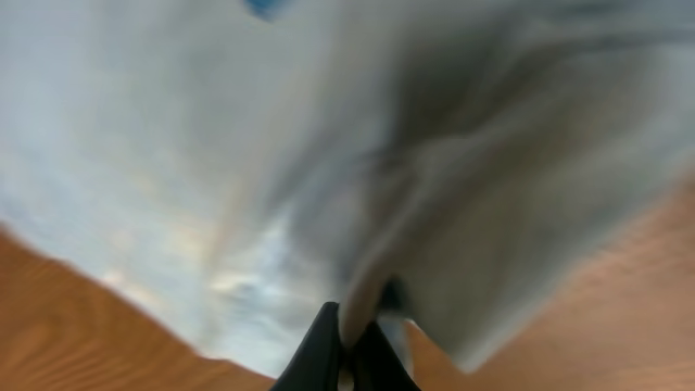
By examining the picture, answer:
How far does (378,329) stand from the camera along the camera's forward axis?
7.6 centimetres

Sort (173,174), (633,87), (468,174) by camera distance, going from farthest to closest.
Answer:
(173,174), (468,174), (633,87)

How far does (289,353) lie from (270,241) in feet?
0.182

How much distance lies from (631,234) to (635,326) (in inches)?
1.28

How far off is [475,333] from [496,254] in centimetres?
3.4

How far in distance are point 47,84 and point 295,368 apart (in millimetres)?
132

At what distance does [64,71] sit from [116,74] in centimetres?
2.0

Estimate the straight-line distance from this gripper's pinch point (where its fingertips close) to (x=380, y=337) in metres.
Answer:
0.024

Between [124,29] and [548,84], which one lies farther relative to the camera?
[124,29]

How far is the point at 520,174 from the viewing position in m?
0.095

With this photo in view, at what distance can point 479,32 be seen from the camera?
8.1cm

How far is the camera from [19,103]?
0.417ft

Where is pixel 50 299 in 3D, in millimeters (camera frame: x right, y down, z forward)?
(-161, 55, 189)

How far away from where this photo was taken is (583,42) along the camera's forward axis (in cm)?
7.7

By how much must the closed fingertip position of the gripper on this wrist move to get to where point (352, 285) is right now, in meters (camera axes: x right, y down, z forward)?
(0.002, -0.002, 0.030)

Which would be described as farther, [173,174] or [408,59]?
[173,174]

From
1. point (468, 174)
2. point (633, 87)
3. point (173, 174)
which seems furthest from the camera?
point (173, 174)

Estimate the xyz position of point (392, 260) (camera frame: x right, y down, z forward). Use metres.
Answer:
(0.014, 0.021, 0.117)

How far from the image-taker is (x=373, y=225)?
113 mm

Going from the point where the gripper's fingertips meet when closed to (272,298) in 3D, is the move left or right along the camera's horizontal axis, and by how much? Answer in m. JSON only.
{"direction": "left", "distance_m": 0.029}

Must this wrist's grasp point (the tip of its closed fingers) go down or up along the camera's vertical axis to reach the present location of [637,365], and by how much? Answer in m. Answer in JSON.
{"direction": "down", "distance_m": 0.019}

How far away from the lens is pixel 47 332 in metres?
0.208

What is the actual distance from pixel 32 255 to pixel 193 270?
3.81 inches

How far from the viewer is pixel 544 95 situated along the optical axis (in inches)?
3.30

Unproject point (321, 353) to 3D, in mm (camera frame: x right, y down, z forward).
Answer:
(-5, 29, 65)

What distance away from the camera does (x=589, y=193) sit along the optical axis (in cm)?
9.2

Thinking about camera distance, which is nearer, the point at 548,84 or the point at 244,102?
the point at 548,84
